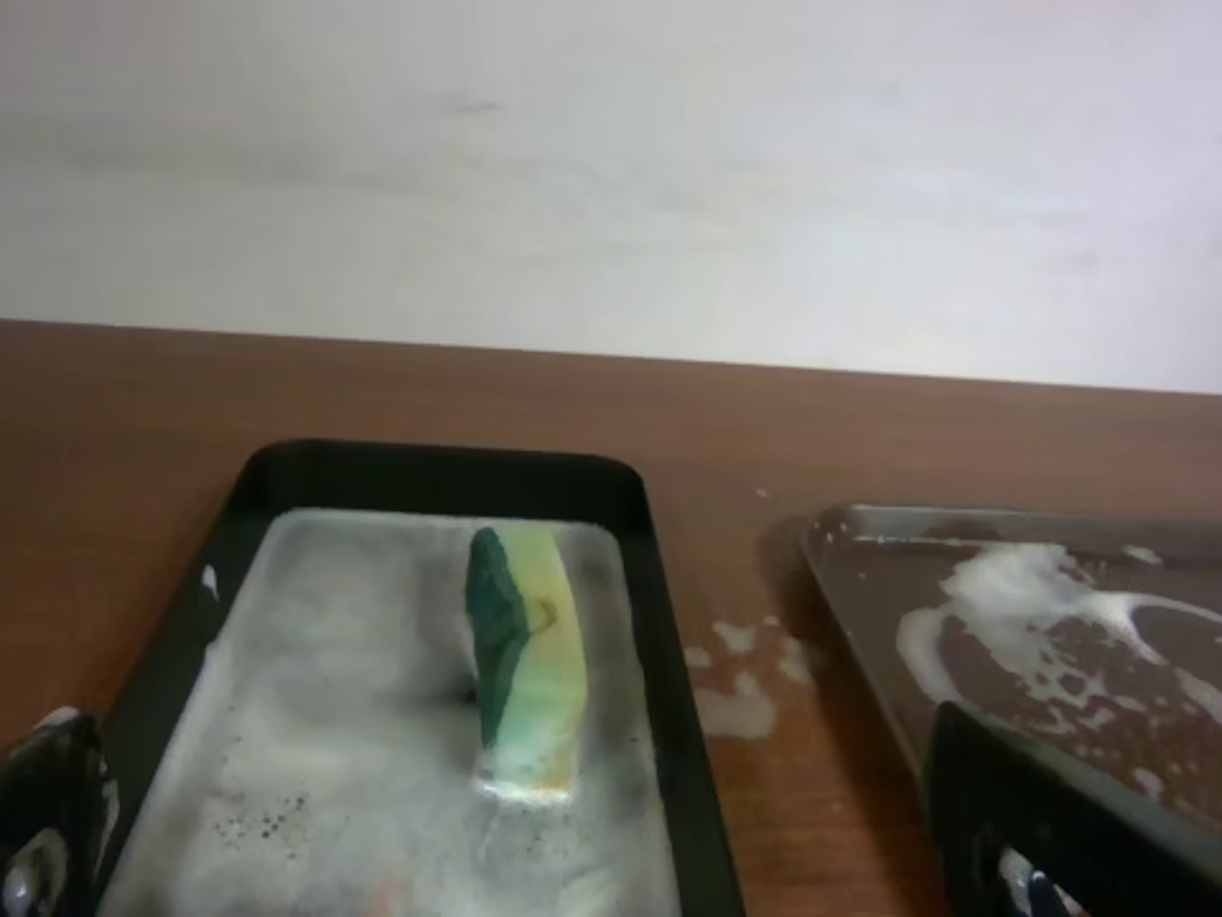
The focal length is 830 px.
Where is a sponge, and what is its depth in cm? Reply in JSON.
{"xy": [518, 594], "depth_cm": 30.9}
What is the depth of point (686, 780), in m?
0.275
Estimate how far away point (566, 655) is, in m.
0.281
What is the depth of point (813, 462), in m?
0.510
